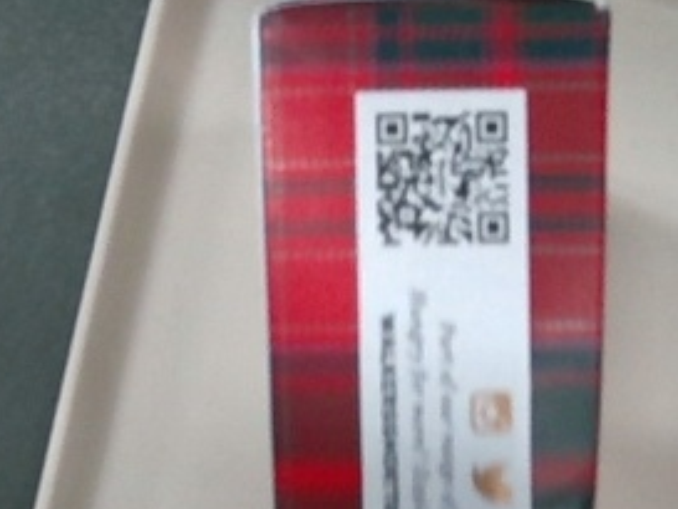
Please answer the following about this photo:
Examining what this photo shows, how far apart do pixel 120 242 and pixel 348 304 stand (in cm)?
11.0

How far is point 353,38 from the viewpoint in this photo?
112 millimetres

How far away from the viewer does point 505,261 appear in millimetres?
111

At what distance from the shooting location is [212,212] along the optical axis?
0.21 metres

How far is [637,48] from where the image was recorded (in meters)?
0.21

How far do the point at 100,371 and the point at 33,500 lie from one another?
3.5 centimetres

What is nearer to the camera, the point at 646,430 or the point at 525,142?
the point at 525,142

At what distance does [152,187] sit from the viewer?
0.21 metres

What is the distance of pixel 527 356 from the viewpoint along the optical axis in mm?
111

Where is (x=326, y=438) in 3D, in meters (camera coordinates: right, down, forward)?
(-0.001, 0.022, 0.112)

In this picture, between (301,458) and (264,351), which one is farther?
(264,351)

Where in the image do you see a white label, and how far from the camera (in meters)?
[443,396], 0.111 meters

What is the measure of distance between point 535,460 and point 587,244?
26 mm

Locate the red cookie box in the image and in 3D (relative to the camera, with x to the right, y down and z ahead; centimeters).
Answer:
(430, 460), at (1.1, 2.4, 11.1)

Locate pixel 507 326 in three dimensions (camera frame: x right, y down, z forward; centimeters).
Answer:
(2.0, 0.9, 11.1)

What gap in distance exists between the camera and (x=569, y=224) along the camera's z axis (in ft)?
0.36

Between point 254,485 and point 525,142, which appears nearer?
point 525,142

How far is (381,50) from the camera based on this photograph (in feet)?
0.37
